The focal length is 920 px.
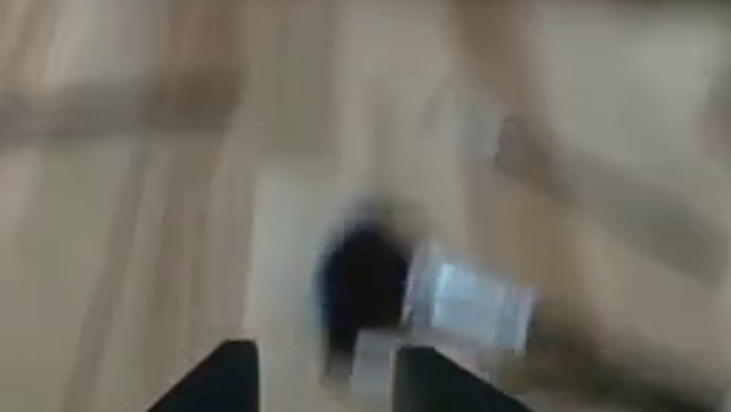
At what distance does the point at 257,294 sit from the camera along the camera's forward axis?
12.91 inches

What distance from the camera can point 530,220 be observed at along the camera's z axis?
15.19 inches

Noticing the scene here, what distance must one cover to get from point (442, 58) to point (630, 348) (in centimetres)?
17.6

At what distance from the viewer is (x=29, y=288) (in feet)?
1.013

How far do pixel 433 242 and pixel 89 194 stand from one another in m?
0.135

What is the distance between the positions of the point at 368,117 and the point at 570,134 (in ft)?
0.306

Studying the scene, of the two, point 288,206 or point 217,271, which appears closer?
point 217,271

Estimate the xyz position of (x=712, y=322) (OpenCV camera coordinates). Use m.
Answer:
(0.130, 0.044, 0.364)

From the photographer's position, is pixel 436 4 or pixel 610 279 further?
pixel 436 4

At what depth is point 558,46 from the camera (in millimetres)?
482

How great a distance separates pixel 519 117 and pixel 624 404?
0.503ft

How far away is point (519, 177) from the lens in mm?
402

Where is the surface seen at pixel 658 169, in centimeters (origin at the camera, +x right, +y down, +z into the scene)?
(12.8, -1.6, 42.6)

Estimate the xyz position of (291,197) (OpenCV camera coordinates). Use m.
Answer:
(-0.030, -0.003, 0.366)

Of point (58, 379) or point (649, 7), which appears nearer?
point (58, 379)

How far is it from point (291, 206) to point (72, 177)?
8.6 cm

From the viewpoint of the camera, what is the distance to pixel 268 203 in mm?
362

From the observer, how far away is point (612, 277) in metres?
0.371

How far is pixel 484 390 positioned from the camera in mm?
94

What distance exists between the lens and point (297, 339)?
31.7 cm

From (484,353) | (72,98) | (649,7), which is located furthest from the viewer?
(649,7)

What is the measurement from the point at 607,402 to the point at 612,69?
8.14 inches

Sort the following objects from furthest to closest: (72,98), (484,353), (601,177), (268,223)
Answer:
(601,177) → (72,98) → (268,223) → (484,353)
